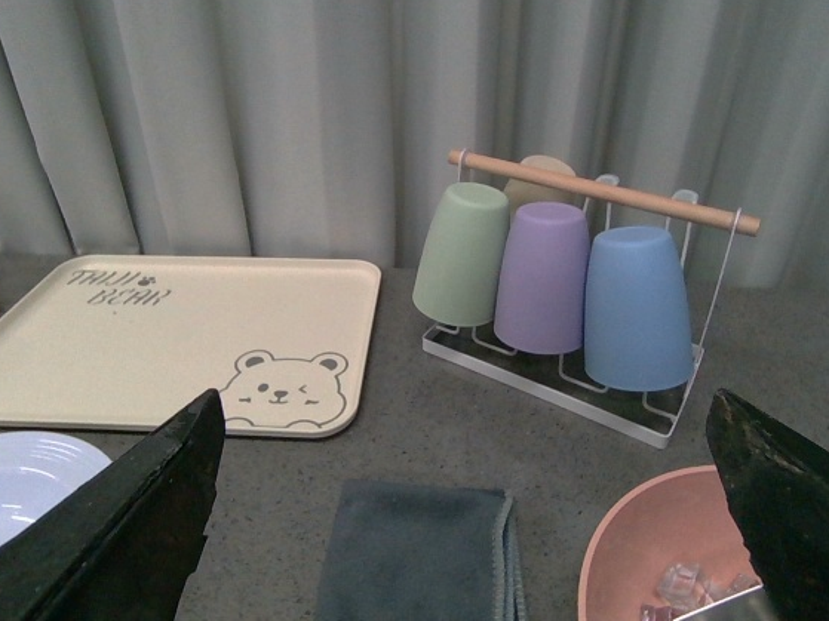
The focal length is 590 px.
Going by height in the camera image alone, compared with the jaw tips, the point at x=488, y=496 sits lower.
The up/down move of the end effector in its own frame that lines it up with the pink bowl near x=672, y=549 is 0.222 m down.
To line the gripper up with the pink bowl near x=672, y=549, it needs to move 0.138 m right.
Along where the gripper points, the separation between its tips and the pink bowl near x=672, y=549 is 0.127 m.
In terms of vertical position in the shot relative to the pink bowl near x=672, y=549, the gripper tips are further up.
